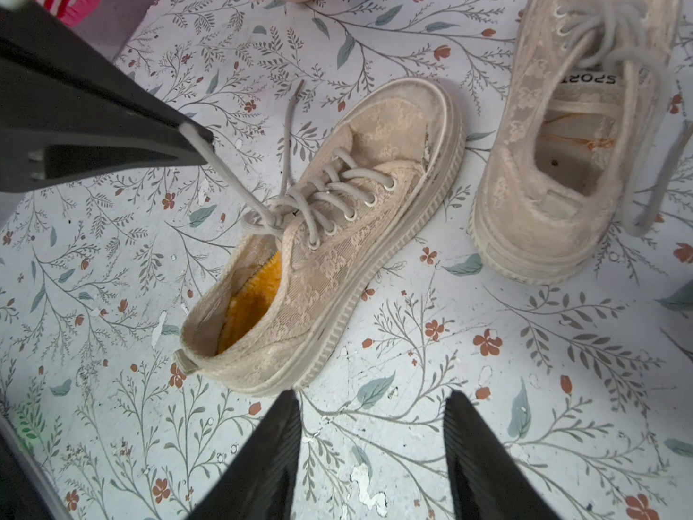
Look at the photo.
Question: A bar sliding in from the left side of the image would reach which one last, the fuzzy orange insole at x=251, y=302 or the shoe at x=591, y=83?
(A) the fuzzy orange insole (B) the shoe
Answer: (B)

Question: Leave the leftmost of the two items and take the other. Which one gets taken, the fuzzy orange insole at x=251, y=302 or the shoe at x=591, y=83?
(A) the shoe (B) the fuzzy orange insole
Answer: (A)

